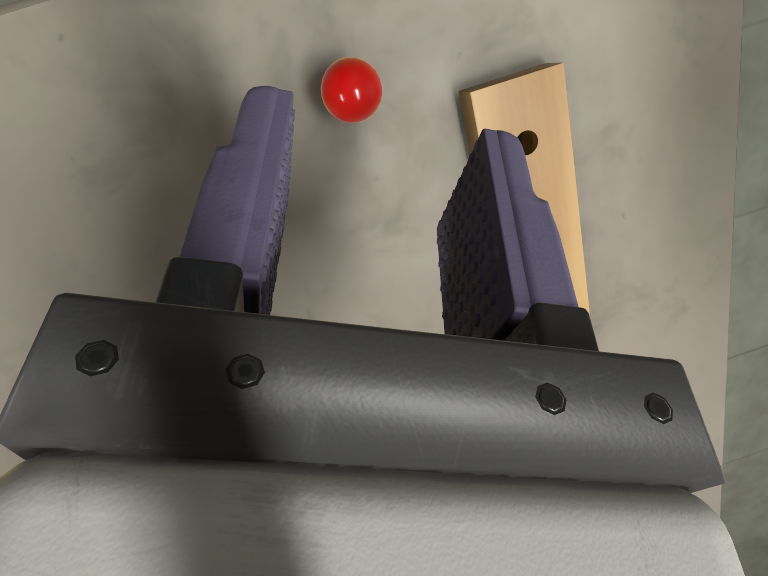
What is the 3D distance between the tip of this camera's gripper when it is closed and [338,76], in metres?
0.074

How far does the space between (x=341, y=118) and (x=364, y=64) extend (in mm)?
22

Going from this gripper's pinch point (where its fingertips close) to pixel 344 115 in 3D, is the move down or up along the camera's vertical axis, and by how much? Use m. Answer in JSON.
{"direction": "up", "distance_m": 0.037}

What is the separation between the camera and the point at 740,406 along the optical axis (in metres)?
1.521

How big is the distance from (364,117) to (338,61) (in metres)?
0.023

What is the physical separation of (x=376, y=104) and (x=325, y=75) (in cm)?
2.3

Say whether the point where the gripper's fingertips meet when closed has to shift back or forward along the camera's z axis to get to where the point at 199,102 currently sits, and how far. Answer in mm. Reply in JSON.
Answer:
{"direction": "forward", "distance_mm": 90}

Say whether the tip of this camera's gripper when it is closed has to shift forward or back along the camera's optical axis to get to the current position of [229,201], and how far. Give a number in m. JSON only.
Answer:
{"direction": "back", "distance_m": 0.042}

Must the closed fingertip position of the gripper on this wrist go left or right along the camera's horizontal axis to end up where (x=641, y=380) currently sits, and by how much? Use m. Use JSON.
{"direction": "right", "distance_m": 0.042}

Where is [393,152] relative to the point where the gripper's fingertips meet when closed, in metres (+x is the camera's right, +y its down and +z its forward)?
(0.007, -0.036, 0.113)

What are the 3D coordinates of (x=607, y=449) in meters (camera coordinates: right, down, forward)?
(0.031, 0.023, 0.067)

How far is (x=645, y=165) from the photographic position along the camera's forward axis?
0.265 metres

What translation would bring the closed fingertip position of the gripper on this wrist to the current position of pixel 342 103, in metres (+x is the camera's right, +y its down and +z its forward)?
(-0.014, -0.039, 0.057)

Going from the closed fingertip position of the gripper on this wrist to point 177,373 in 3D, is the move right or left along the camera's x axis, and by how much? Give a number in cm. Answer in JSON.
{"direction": "left", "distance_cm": 2.4}

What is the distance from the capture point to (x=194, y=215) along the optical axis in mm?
83

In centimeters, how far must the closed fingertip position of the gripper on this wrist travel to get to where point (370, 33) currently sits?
12.3

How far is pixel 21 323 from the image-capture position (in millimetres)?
246

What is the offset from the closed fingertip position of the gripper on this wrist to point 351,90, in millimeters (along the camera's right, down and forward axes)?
(-10, -43, 54)

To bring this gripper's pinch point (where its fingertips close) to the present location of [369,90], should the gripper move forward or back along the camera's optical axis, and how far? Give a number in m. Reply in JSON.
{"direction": "forward", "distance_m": 0.056}

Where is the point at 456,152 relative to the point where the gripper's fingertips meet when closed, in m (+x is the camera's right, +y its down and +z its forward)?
(0.039, -0.038, 0.118)
